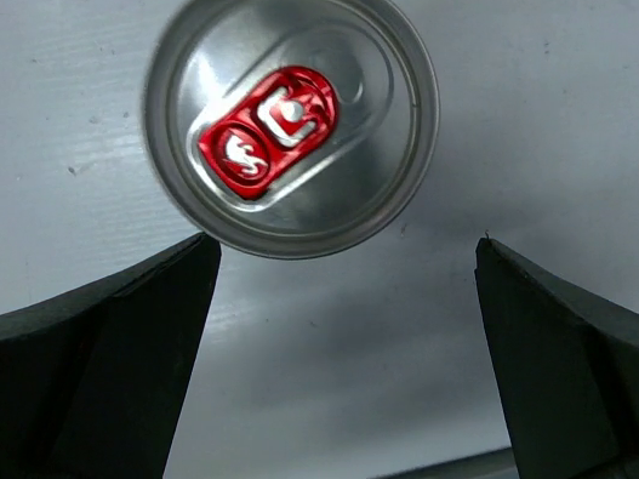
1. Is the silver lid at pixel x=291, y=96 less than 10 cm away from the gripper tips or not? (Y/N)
Y
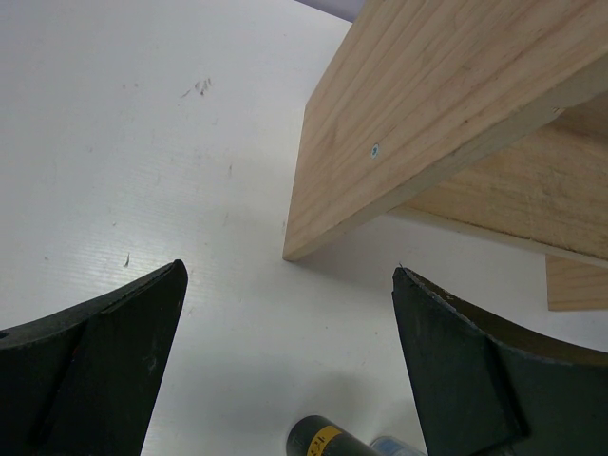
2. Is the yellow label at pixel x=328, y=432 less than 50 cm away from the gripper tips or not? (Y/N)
Y
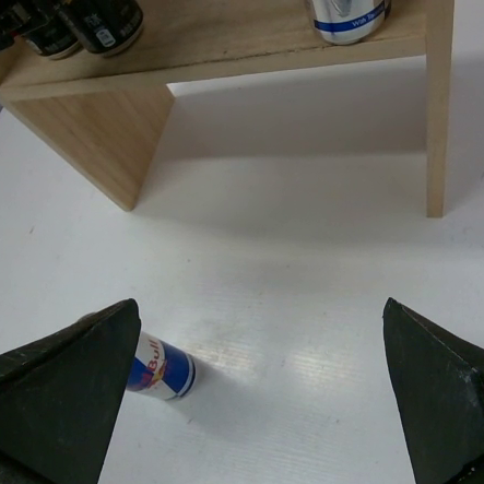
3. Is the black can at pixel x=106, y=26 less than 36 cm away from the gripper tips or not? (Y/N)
Y
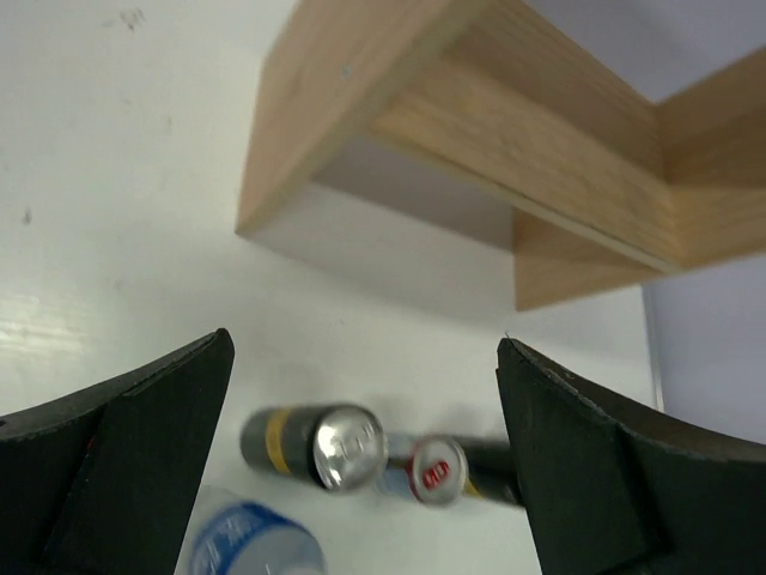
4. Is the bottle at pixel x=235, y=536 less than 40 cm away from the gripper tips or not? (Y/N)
Y
